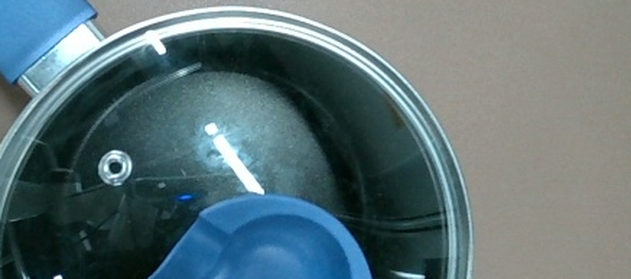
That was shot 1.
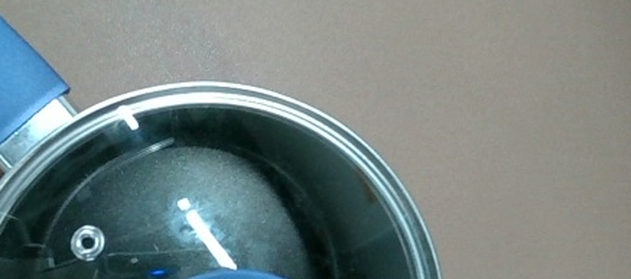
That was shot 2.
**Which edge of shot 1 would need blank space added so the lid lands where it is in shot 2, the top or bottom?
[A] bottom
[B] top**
[B]

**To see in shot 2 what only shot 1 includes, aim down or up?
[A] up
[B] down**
[B]

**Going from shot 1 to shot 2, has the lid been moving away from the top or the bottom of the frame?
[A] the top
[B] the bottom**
[A]

